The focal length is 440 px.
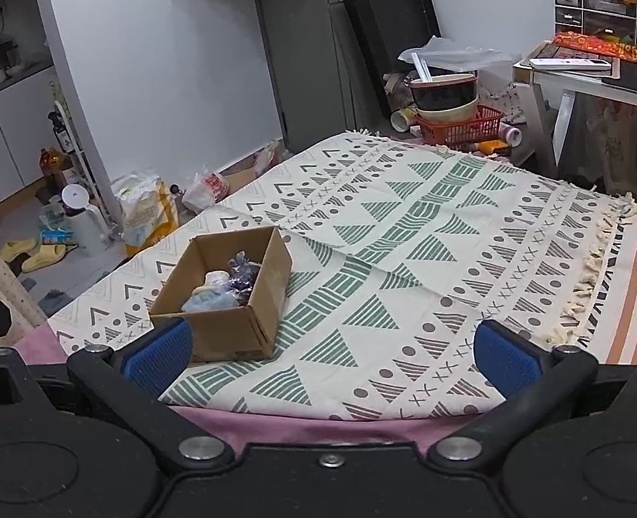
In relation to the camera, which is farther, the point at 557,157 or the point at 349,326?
the point at 557,157

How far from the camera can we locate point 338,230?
81.5 centimetres

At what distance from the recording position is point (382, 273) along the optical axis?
67.9 cm

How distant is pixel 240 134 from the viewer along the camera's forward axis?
2015 mm

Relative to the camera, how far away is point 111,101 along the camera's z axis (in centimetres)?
151.2

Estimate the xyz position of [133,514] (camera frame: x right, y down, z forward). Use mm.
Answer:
(-23, 32, 44)

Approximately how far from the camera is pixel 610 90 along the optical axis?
0.622m

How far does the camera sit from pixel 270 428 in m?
0.495

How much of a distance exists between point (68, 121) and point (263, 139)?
0.962 metres

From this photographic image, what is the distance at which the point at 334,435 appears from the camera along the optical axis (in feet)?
1.583

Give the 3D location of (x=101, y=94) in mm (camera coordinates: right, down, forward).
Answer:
(-851, -619, 1472)

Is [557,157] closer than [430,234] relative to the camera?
No

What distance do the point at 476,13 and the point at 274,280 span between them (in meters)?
1.078

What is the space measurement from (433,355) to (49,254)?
5.959 ft

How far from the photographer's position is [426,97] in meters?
0.950

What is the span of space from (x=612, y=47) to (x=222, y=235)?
0.930 metres

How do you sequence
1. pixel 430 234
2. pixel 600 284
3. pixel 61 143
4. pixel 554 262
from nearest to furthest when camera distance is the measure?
pixel 600 284, pixel 554 262, pixel 430 234, pixel 61 143

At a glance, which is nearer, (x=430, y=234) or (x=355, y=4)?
(x=430, y=234)

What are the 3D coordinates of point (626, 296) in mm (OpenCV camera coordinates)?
(449, 67, 527)

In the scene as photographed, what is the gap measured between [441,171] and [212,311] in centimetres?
58.4

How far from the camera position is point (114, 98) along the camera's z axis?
151.6cm

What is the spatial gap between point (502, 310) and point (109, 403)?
592 millimetres

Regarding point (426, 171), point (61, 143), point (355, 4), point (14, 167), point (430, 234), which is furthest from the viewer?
point (14, 167)
